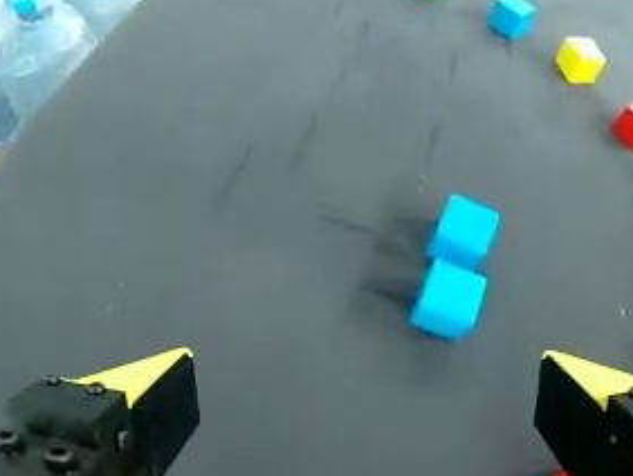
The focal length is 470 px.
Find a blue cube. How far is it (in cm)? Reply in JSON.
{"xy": [450, 299], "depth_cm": 23.9}
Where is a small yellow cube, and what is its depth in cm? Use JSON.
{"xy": [580, 57], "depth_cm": 38.0}
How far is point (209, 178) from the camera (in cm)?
29.7
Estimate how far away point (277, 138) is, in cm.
32.2
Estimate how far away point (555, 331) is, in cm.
26.5
